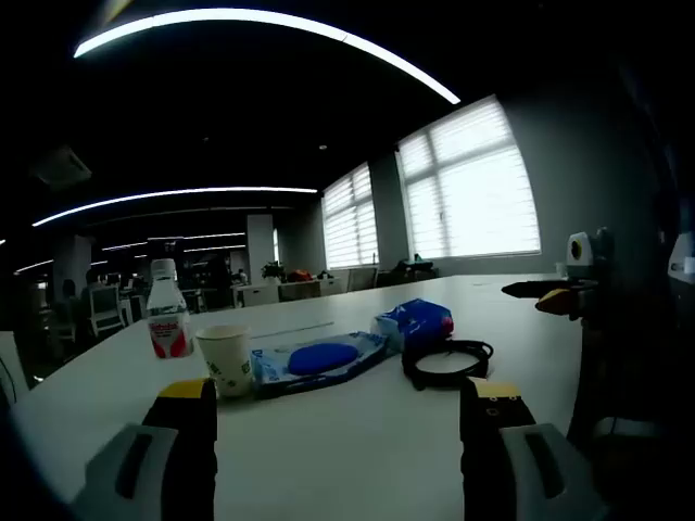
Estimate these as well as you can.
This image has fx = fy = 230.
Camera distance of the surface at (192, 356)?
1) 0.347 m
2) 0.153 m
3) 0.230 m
3

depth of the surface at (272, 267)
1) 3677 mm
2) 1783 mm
1

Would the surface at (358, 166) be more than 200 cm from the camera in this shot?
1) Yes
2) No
1

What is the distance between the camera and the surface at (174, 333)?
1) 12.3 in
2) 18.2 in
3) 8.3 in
3

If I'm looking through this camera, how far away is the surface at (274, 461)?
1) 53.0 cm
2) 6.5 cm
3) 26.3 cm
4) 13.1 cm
4

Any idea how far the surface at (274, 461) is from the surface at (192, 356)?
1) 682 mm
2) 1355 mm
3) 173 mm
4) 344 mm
3

